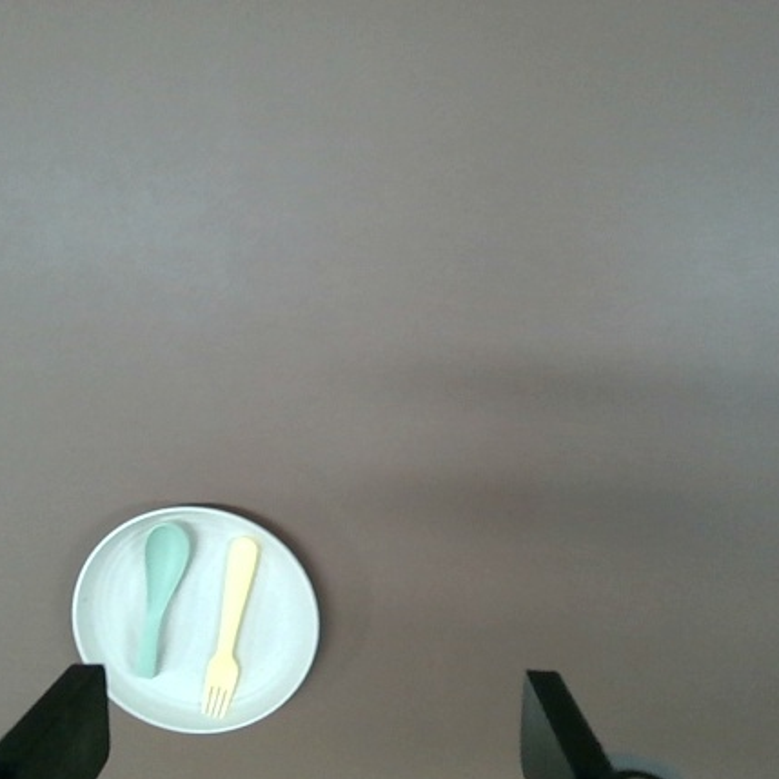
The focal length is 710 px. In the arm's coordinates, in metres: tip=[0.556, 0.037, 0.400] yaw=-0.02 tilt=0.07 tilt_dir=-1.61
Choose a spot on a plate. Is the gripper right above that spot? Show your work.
Plate: at (276, 643)
Spot straight below the gripper: (349, 440)
Gap right in the picture ≈ -0.065 m
Gap up in the picture ≈ -0.171 m
Picture right, in the arm's axes = (cos(yaw), sin(yaw)) = (cos(-0.02), sin(-0.02)) = (1.000, -0.020)
Picture up, in the arm's axes = (-sin(yaw), cos(yaw)) = (0.020, 1.000)
Move = gap right * picture right + gap up * picture up = -0.065 * (1.000, -0.020) + (-0.171) * (0.020, 1.000) = (-0.068, -0.170) m
New position = tip + move = (0.556, 0.037) + (-0.068, -0.170) = (0.488, -0.133) m
Length of the move = sqrt((-0.068)^2 + (-0.170)^2) = 0.183 m
Lined up (within 0.02 m)? 0.183 >= 0.02, so no
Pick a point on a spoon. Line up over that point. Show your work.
Spoon: at (167, 543)
Spot straight below the gripper: (349, 440)
Gap right in the picture ≈ -0.149 m
Gap up in the picture ≈ -0.081 m
Picture right, in the arm's axes = (cos(yaw), sin(yaw)) = (cos(-0.02), sin(-0.02)) = (1.000, -0.020)
Picture up, in the arm's axes = (-sin(yaw), cos(yaw)) = (0.020, 1.000)
Move = gap right * picture right + gap up * picture up = -0.149 * (1.000, -0.020) + (-0.081) * (0.020, 1.000) = (-0.151, -0.078) m
New position = tip + move = (0.556, 0.037) + (-0.151, -0.078) = (0.405, -0.041) m
Length of the move = sqrt((-0.151)^2 + (-0.078)^2) = 0.170 m
Already lined up (within 0.02 m)? 0.170 >= 0.02, so no
